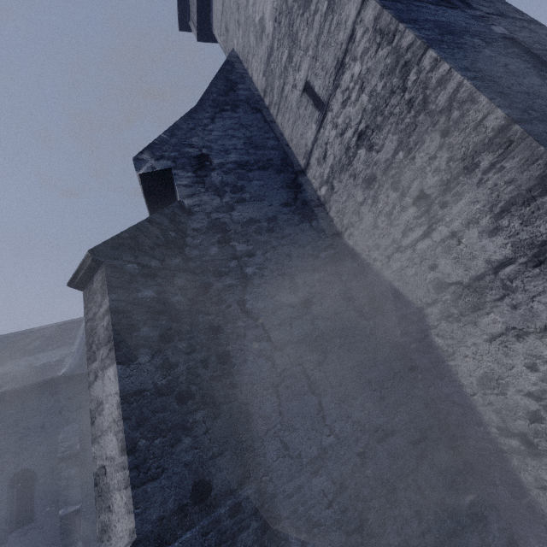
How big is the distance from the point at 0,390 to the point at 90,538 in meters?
7.09

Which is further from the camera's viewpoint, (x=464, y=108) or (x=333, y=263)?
(x=333, y=263)

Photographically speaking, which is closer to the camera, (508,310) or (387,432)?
(508,310)

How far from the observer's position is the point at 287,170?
206 inches

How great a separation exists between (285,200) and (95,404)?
3.86 metres

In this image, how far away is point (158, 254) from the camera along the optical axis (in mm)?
3412

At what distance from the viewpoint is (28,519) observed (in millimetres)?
10367

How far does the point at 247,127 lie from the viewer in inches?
223

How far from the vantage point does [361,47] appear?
134 inches

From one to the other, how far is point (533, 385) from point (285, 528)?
2631mm

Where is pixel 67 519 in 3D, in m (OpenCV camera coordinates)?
(-7.28, 8.66, 9.64)

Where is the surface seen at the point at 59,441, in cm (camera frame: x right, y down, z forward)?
(-867, 680, 1108)

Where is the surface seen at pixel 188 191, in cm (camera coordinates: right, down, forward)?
(-139, -133, 446)

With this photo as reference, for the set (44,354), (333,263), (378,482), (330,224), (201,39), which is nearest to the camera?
(378,482)

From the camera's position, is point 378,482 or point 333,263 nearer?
point 378,482

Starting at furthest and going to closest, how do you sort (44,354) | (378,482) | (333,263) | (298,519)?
1. (44,354)
2. (333,263)
3. (378,482)
4. (298,519)

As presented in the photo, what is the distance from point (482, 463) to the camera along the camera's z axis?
3.06m

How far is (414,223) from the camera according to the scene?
3215mm

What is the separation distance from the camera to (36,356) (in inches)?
549

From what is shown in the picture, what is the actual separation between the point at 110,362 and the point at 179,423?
32.5 inches

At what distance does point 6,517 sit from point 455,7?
61.9 feet

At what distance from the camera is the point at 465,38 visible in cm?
304

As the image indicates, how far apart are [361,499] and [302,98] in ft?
18.9
